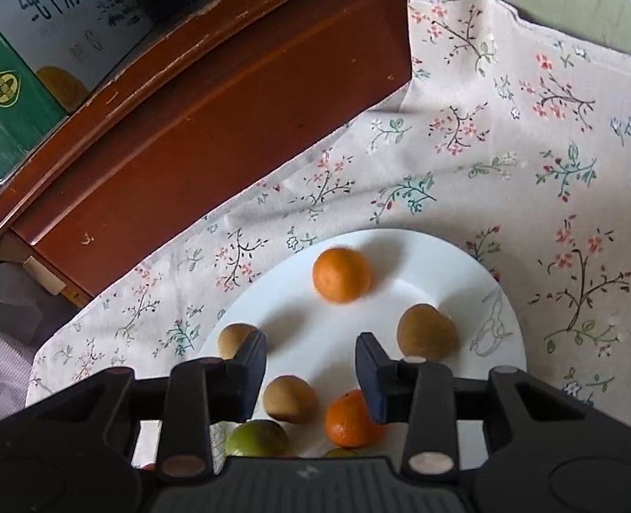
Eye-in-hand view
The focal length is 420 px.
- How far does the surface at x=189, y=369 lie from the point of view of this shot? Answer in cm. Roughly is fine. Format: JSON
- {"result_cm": 9}
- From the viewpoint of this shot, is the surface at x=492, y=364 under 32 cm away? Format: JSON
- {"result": true}
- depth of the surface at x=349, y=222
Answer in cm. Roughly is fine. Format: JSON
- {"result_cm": 29}
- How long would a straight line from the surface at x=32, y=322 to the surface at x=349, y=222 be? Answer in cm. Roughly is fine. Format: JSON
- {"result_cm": 53}
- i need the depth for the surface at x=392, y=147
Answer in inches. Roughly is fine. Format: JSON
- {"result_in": 13}
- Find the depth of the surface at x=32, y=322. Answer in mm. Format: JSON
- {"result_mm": 530}
